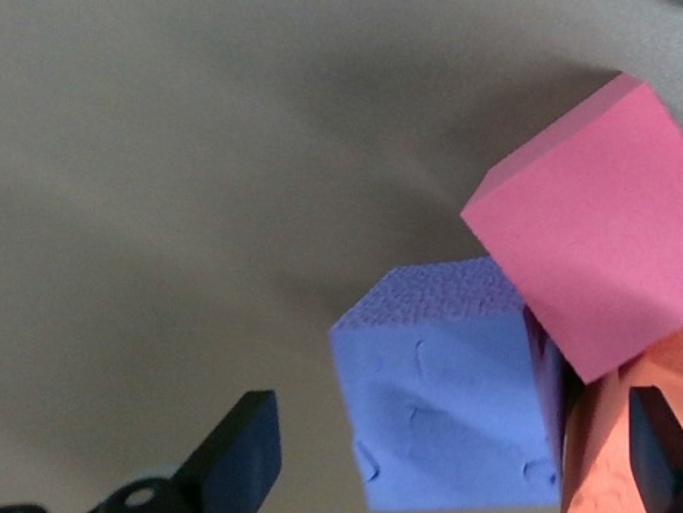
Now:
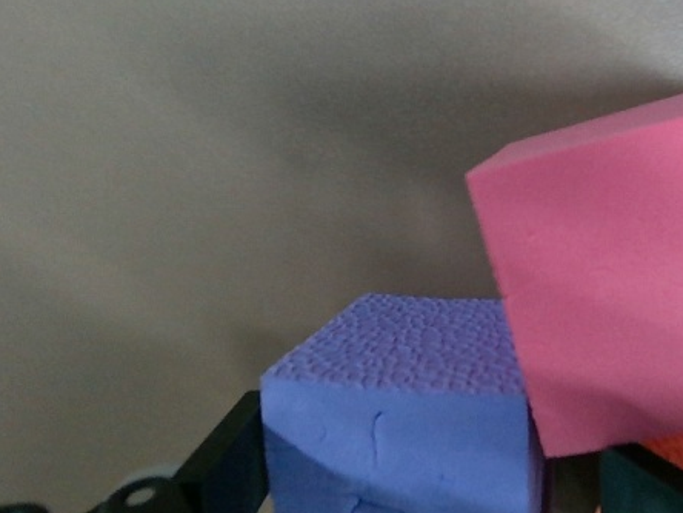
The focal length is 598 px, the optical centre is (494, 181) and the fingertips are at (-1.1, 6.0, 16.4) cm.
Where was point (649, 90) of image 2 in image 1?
[594, 80]
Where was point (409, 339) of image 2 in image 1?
[433, 291]
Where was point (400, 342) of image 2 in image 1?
[426, 294]
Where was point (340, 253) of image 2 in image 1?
[363, 209]
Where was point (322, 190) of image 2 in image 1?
[342, 153]
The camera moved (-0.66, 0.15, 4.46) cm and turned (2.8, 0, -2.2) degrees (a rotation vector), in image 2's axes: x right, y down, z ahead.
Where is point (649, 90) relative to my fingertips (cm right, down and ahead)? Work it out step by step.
In image 1: (594, 80)
Lens distortion: small
Without the rotation = (594, 80) rotated by (-2.8, 0, 2.2) degrees = (597, 114)
Disparity in x = 597 - 649 = -52 px
Pixels from centre = 597 - 494 = 103 px
Depth = (focal length * move right - pixels from centre * move ahead) / disparity = (598 * (-0.66) - 103 * 4.46) / (-52) = (-394.68 - 459.38) / (-52) = -854.06 / (-52) = 16.4 cm
Right of the camera = (x - centre x) * depth / focal length = (649 - 494) * 16.4 / 598 = 4.3 cm
Down from the camera = (y - centre y) * depth / focal length = (90 - 181) * 16.4 / 598 = -2.5 cm
Offset = (right, down, depth) - fingertips = (4.3, -2.5, 16.4) - (-1.1, 6.0, 16.4) = (5.4, -8.5, 0.0) cm
If I closed now, would that point be between the fingertips? no
